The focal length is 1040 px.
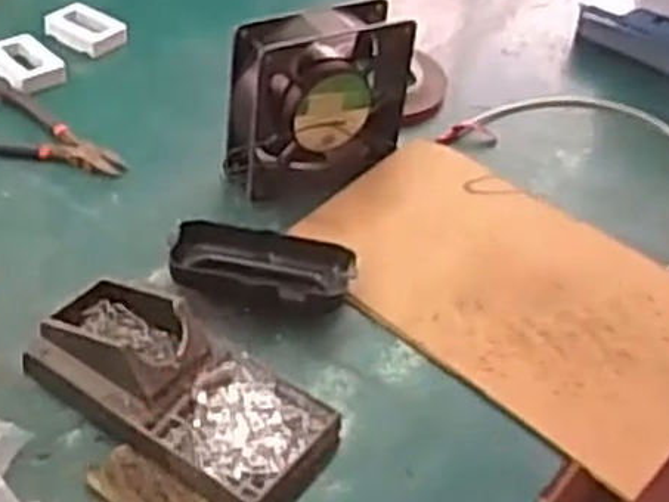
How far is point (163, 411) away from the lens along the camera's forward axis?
1.800ft

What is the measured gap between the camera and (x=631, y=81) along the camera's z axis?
0.925m

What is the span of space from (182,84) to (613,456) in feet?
1.459

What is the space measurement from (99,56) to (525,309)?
41.3 cm

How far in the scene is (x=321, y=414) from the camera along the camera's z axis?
0.566 m

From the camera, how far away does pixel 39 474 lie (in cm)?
52.4

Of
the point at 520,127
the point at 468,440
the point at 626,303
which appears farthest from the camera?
the point at 520,127

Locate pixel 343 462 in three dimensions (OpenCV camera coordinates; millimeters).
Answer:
(4, 108, 552)

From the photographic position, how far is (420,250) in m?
0.667

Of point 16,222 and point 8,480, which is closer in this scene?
point 8,480

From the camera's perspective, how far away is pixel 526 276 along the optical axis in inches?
25.96

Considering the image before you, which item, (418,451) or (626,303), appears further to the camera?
(626,303)

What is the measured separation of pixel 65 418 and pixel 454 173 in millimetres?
317

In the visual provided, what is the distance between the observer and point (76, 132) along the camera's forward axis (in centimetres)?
75.2

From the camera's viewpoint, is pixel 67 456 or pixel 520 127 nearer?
pixel 67 456

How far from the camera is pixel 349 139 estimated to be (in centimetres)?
72.7

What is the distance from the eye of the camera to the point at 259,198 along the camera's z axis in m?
0.707

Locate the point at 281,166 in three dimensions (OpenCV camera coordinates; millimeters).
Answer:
(-36, -58, 707)

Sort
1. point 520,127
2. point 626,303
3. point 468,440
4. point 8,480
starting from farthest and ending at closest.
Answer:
1. point 520,127
2. point 626,303
3. point 468,440
4. point 8,480

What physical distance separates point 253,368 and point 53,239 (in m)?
0.167

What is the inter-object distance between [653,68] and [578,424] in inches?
17.33

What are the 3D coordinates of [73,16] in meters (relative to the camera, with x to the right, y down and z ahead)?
(-0.220, -0.196, 0.849)

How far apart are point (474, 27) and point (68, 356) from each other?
0.542 metres
